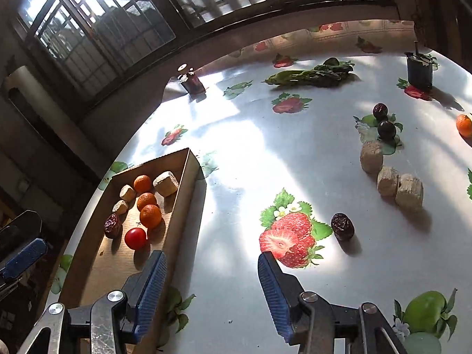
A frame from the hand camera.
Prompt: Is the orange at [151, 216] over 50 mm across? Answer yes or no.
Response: No.

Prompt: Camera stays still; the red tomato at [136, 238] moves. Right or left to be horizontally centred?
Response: Right.

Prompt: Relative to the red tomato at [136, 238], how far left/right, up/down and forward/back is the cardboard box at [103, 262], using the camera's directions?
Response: Left: 78 mm, down: 53 mm, forward: 38 mm.

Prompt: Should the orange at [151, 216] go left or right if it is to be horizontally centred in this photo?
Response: Right.

